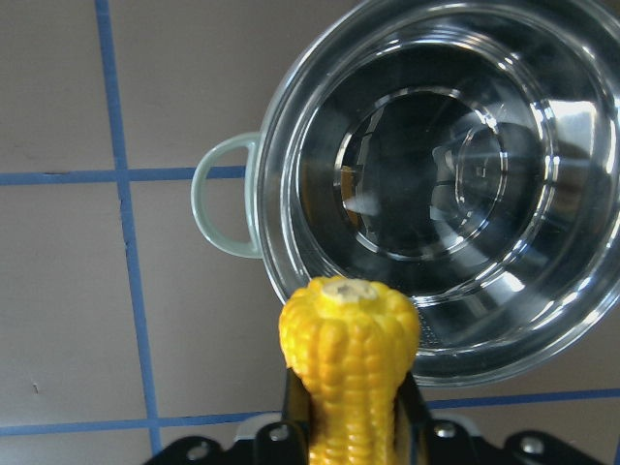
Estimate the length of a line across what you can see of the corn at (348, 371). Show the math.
Actual size ~ 3.6 cm
Endpoints: (294, 371), (407, 371)
Size in pixels = 407 - 294 = 113 px
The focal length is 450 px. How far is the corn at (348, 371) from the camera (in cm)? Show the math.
Depth = focal length * actual size / size in pixels = 450 * 3.6 / 113 = 14.3 cm
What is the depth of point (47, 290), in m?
0.387
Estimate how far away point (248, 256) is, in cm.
26.8
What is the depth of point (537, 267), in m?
0.321
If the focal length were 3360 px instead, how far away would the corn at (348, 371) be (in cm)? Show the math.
Depth = focal length * actual size / size in pixels = 3360 * 3.6 / 113 = 107.0 cm
